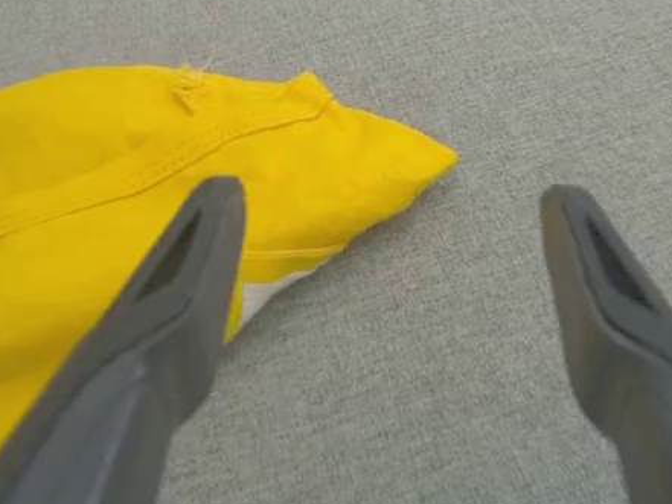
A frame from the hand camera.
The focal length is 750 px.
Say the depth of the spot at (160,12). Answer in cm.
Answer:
The camera is 28.9 centimeters from the spot at (160,12).
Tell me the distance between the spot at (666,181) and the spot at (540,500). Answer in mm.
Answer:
Around 94 millimeters, point to point.
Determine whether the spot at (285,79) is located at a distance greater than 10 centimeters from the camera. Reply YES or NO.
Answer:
YES
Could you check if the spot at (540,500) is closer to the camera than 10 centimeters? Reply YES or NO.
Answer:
NO
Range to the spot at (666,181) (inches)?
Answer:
That's 7.9 inches.
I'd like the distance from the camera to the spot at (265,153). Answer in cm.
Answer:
Its depth is about 20.7 centimeters.
